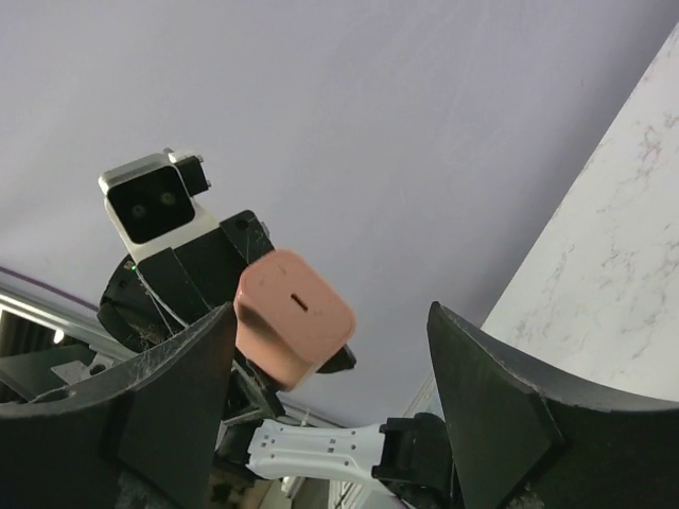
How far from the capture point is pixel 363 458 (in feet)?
1.485

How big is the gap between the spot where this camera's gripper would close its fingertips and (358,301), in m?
0.602

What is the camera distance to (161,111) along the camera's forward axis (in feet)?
2.130

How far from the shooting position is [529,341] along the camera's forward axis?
21.36 inches

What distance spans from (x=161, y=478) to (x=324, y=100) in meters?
0.618

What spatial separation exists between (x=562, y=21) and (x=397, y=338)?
56.2cm

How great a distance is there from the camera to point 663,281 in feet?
1.277

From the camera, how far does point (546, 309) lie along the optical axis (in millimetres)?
540

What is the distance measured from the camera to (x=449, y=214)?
68.6 centimetres

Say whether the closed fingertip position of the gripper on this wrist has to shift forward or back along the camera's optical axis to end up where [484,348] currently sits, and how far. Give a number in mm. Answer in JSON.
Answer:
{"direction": "back", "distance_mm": 49}

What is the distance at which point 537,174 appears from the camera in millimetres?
656

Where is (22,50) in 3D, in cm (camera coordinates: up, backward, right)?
(31.3, -62.7, -48.0)

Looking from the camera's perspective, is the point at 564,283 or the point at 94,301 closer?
the point at 564,283

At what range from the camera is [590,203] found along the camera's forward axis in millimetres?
542

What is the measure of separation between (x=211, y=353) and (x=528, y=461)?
0.083 meters

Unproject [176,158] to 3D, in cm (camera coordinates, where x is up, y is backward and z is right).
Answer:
(5.9, -25.0, -9.7)

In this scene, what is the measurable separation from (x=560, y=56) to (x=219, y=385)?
68.0 cm

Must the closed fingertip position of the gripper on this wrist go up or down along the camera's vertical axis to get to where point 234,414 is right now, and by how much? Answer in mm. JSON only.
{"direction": "down", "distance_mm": 60}

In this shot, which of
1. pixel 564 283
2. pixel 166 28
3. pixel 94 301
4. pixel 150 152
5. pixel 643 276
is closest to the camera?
pixel 643 276

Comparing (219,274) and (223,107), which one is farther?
(223,107)

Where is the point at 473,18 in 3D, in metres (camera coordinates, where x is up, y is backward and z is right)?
(0.338, -0.587, 0.194)

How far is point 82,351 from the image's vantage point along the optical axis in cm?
86.0

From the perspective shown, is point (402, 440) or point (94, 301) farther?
point (94, 301)

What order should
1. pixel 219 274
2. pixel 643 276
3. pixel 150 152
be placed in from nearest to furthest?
pixel 219 274
pixel 643 276
pixel 150 152

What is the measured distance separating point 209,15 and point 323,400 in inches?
27.35

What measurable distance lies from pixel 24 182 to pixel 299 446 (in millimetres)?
633

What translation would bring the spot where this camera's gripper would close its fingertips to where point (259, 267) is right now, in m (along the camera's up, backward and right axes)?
(0.016, 0.001, -0.026)
